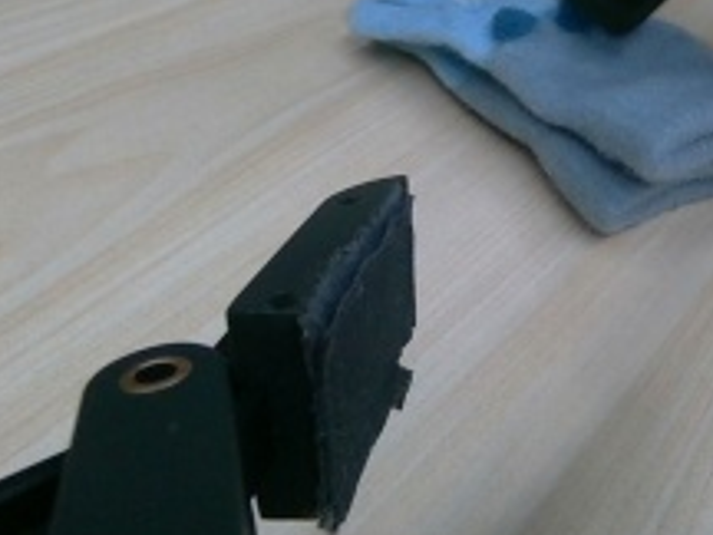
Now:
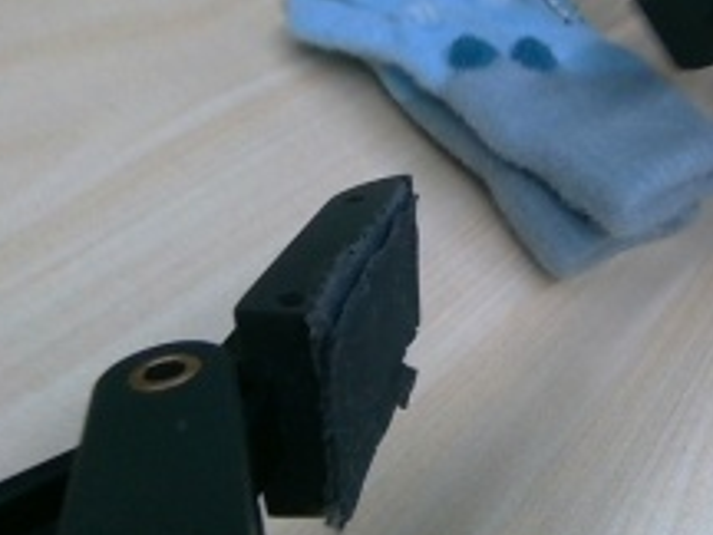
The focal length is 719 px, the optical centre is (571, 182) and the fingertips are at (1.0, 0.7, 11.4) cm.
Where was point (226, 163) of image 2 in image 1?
[299, 165]
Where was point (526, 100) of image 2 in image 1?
[562, 65]
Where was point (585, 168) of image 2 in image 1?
[616, 119]
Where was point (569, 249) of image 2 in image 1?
[612, 202]
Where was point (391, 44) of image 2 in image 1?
[439, 28]
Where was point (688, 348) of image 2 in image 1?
out of view
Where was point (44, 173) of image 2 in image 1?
[143, 186]
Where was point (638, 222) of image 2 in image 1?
[669, 165]
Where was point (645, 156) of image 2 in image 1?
[674, 106]
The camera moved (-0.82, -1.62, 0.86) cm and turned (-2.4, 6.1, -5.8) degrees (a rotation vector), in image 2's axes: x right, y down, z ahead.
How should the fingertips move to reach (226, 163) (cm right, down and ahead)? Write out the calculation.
Same point in image 1: (299, 165)
Lens distortion: small
Corrected for the turn = (299, 165) rotated by (2.4, -6.1, 5.8) degrees = (212, 100)
Shift in y = 100 - 163 = -63 px
Pixels from centre = 100 - 182 = -82 px
Depth = (focal length × move down - pixels from centre × move ahead) / shift = (719 × (-1.62) - (-82) × 0.86) / (-63) = (-1164.78 - (-70.52)) / (-63) = -1094.26 / (-63) = 17.4 cm
Right of the camera = (x - centre x) × depth / focal length = (226 - 571) × 17.4 / 719 = -8.3 cm
Down from the camera = (y - centre y) × depth / focal length = (163 - 182) × 17.4 / 719 = -0.5 cm
From the fingertips = (right, down, depth) - fingertips = (-8.3, -0.5, 17.4) - (1.0, 0.7, 11.4) = (-9.3, -1.2, 6.0) cm
Would closing now pinch that exact spot? no
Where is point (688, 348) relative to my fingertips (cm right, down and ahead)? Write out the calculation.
Same point in image 1: out of view, so can't triangulate
Depth ≈ 18.8 cm
Right of the camera = (x - centre x) × depth / focal length = (688 - 571) × 18.8 / 719 = 3.1 cm
Down from the camera = (y - centre y) × depth / focal length = (348 - 182) × 18.8 / 719 = 4.3 cm
From the fingertips = (right, down, depth) - fingertips = (3.1, 4.3, 18.8) - (1.0, 0.7, 11.4) = (2.1, 3.6, 7.4) cm
Would closing now pinch that exact spot? no
